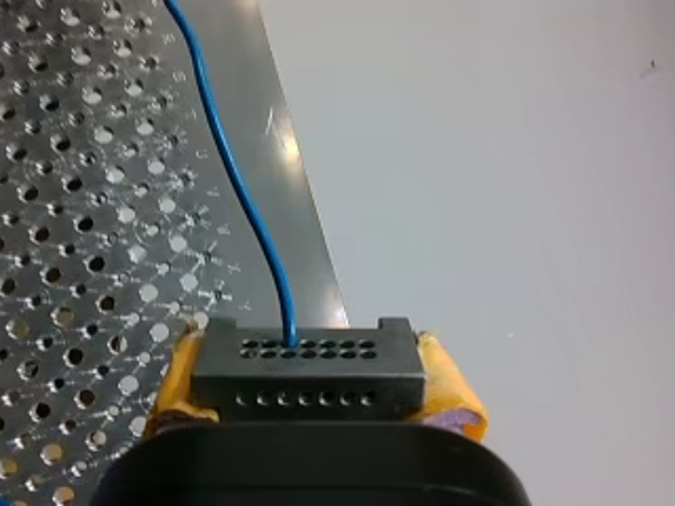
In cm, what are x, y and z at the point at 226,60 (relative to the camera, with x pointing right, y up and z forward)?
(-5.6, 9.8, 32.2)

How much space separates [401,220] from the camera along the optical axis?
351 mm

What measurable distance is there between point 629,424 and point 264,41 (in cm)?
29.9

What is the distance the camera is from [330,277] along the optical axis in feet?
1.062

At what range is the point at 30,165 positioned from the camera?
0.290m

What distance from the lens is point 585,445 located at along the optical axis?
0.370 metres

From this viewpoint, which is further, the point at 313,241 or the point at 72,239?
the point at 313,241

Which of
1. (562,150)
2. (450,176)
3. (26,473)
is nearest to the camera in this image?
(26,473)

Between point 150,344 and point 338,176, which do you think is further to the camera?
point 338,176

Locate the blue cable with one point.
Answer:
(243,195)

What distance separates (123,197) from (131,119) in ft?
0.127

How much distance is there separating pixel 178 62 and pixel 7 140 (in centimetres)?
8.9

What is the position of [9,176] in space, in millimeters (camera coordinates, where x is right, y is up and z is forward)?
(-152, 36, 288)

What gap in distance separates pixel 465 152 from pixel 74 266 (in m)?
0.219

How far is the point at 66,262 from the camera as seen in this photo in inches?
11.40

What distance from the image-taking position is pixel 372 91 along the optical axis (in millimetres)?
354

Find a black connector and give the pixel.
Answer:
[306, 372]

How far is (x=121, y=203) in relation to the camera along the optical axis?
0.299m

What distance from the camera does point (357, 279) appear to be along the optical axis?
1.116ft
